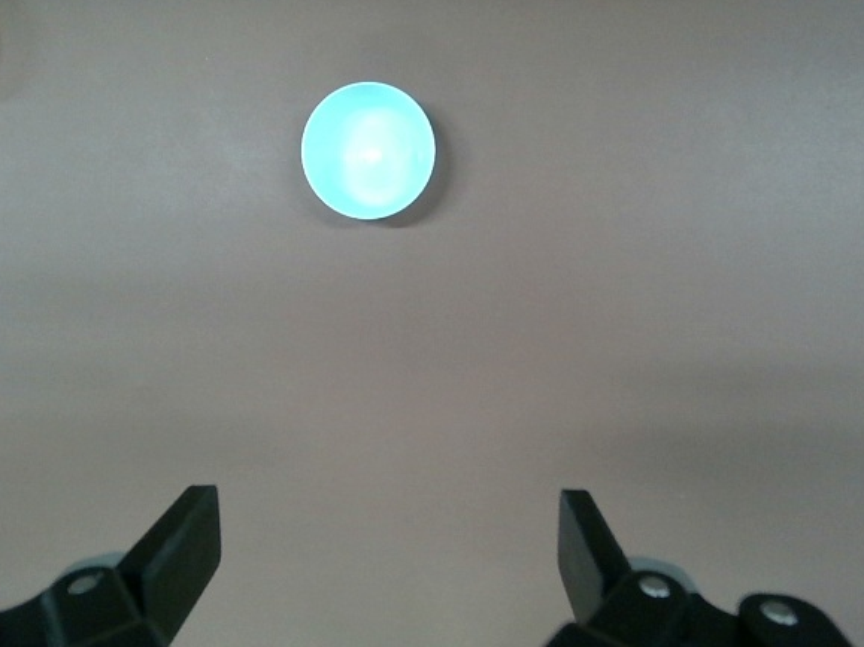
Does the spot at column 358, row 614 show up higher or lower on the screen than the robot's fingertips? lower
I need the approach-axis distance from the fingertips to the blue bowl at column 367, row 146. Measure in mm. 406 millimetres
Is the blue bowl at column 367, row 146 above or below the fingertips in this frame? above
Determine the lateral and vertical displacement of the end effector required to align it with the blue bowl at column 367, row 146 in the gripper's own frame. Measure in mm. 48 millimetres left, 152 millimetres up
